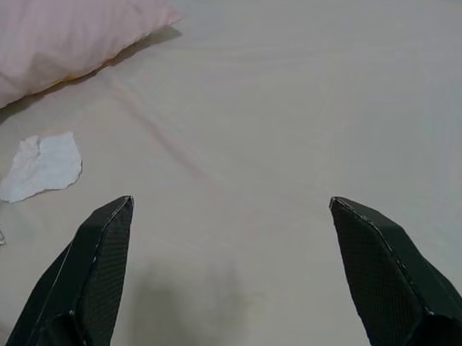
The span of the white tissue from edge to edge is 88 millimetres.
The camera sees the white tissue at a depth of 443 millimetres.
